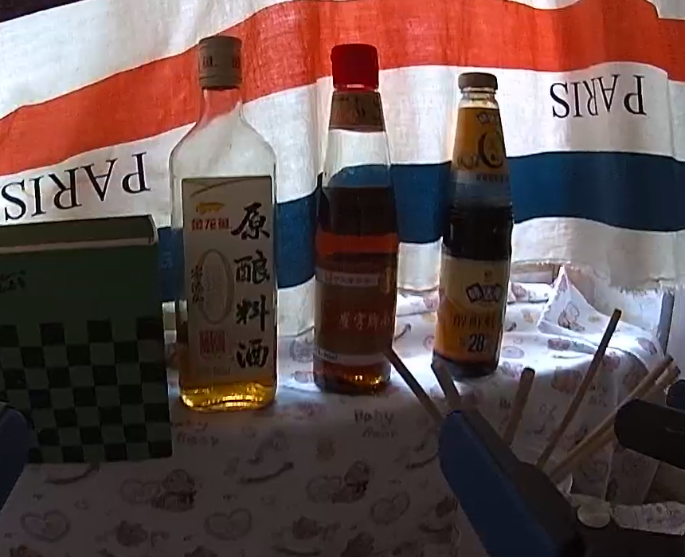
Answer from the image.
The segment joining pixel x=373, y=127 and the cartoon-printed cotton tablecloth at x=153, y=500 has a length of 30.0 cm.
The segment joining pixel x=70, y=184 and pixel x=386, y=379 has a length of 29.7 cm.
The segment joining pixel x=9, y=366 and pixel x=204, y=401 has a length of 14.1 cm.
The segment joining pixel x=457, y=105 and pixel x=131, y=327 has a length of 29.4 cm.
